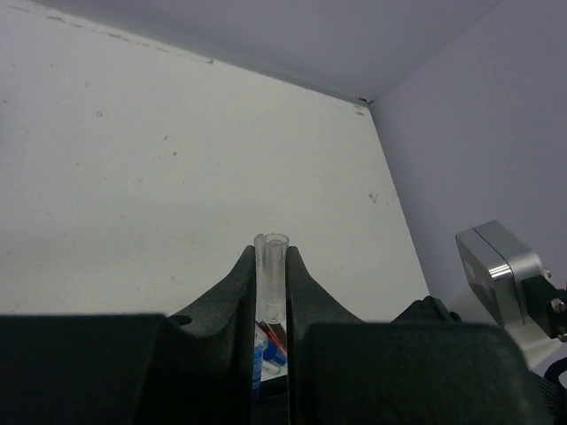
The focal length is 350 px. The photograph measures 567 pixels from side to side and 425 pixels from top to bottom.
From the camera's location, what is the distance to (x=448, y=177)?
779mm

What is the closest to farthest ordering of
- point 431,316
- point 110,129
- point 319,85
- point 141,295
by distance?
point 431,316
point 141,295
point 110,129
point 319,85

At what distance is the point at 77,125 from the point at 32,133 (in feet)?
0.17

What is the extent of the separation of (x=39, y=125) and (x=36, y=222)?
0.12m

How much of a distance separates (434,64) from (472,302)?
779mm

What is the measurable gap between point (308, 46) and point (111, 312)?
1.972 feet

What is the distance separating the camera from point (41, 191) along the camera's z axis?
1.262 ft

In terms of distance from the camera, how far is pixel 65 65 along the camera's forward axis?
0.46 m

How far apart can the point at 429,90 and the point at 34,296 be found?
850mm

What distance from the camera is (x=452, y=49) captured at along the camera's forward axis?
2.560 ft

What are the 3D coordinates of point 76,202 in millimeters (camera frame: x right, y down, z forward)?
(-250, -15, 403)

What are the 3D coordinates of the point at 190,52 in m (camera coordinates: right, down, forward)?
(-0.172, -0.284, 0.599)

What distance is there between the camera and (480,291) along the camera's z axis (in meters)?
0.18

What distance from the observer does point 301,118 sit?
71.5 centimetres

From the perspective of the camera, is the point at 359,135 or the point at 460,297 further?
the point at 359,135

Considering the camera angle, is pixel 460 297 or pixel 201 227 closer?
pixel 460 297

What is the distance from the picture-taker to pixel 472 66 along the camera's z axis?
2.442 ft

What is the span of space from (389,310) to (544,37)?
59.2cm

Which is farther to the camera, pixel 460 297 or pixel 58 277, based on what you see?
pixel 58 277

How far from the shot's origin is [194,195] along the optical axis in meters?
0.50

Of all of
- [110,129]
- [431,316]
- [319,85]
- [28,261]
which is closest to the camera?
[431,316]

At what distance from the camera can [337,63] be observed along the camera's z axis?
765 millimetres

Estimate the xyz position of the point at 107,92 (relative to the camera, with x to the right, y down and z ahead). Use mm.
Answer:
(-253, -171, 477)
